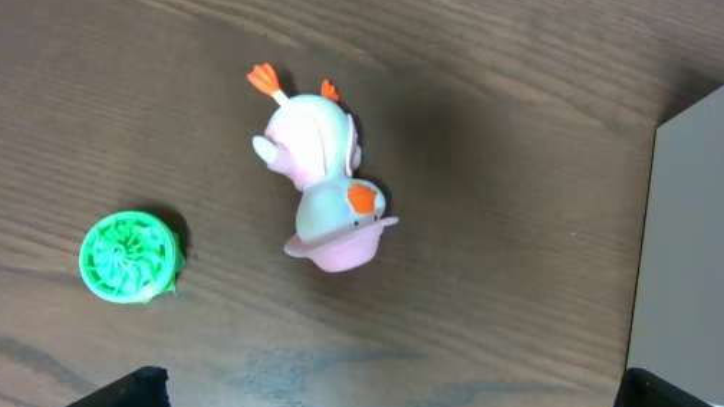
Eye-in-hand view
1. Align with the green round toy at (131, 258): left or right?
left
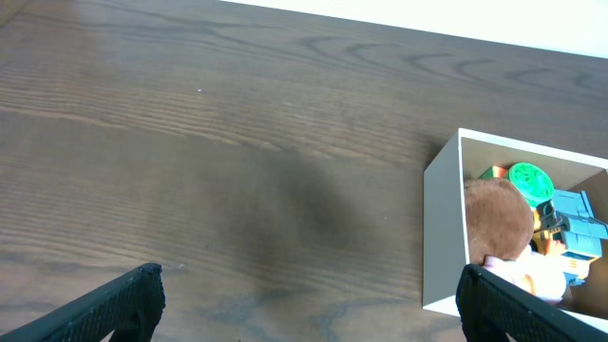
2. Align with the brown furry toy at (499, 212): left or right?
right
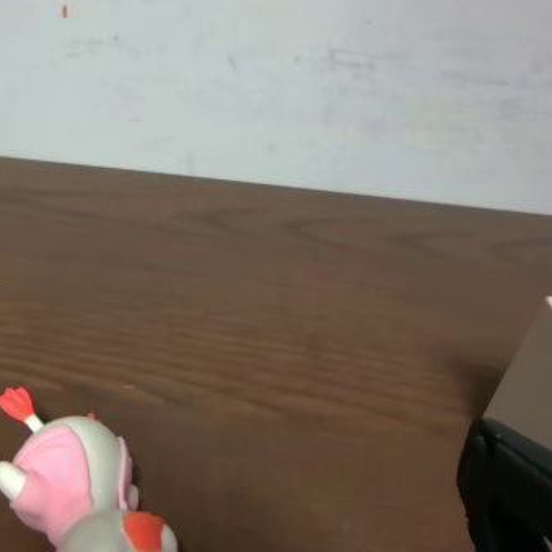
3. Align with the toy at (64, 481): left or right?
left
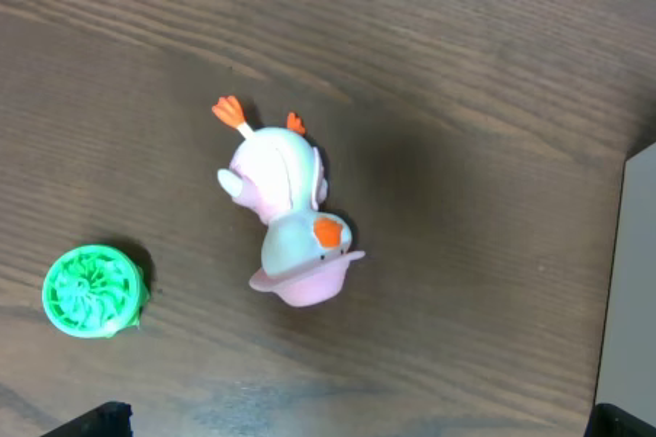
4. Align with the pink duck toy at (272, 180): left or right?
left
